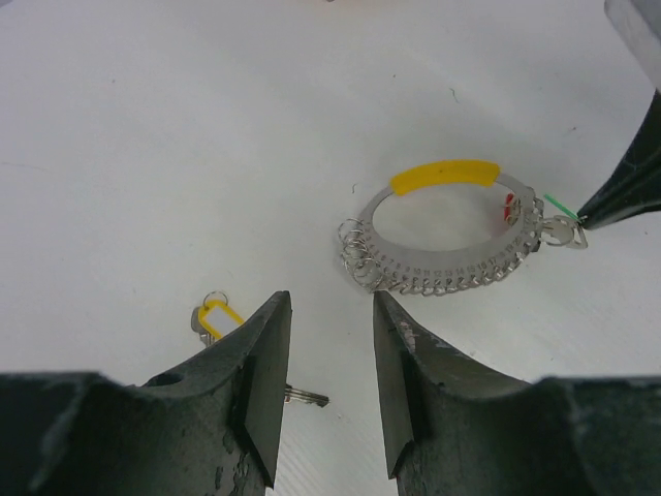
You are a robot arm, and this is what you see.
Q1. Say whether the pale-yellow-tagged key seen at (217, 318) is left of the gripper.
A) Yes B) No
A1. A

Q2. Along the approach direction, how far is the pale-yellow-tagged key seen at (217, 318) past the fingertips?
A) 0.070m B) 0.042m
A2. A

